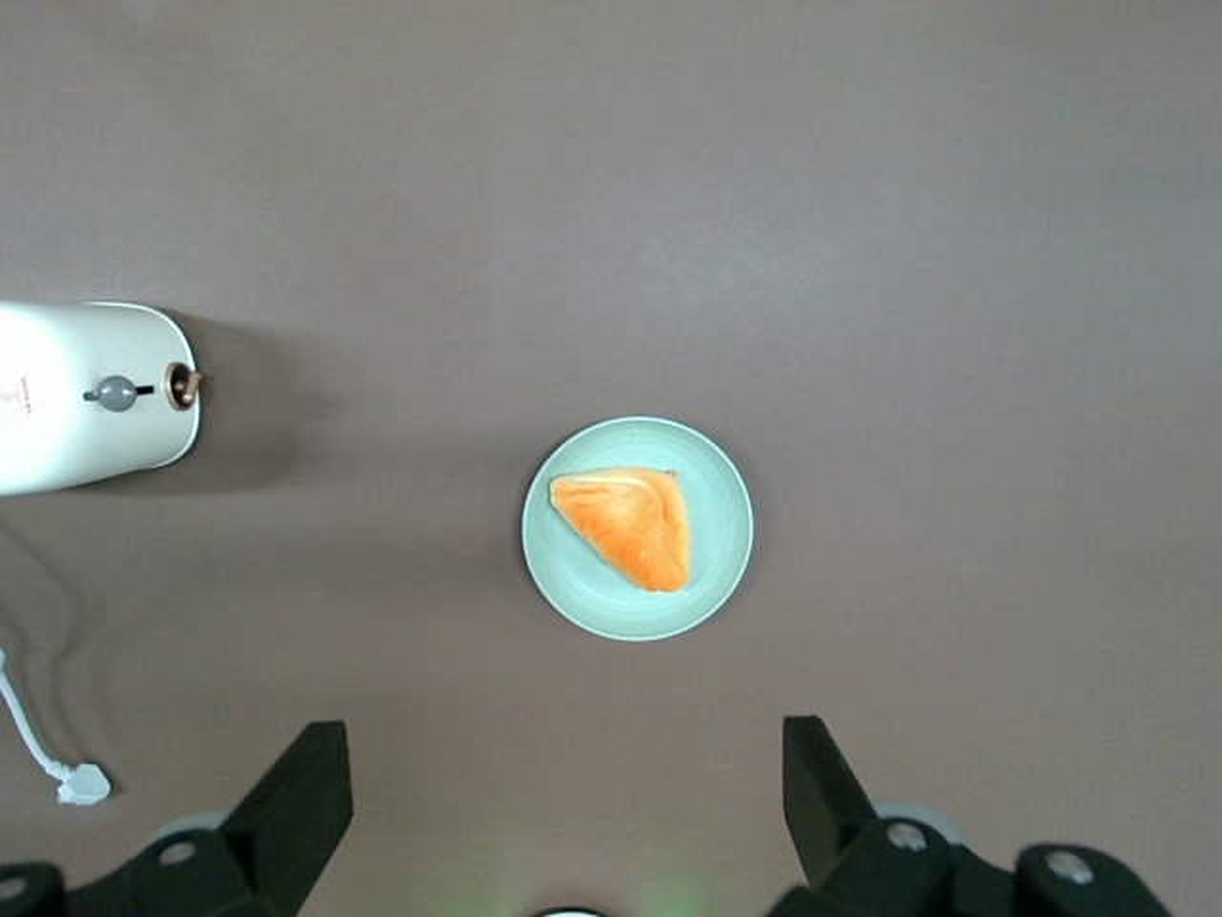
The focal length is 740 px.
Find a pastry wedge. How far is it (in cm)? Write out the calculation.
Pixel: (629, 528)
Edge pixels: (573, 530), (690, 530)
Span in pixels = 690 - 573 = 117 px
Physical span ≈ 10.1 cm
Depth = focal length × physical span / span in pixels = 740 × 10.1 / 117 = 63.9 cm
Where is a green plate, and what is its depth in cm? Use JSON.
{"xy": [724, 574], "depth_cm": 65.5}
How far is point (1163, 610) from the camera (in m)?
0.688
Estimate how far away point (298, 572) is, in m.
0.658
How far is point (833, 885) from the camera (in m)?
0.082
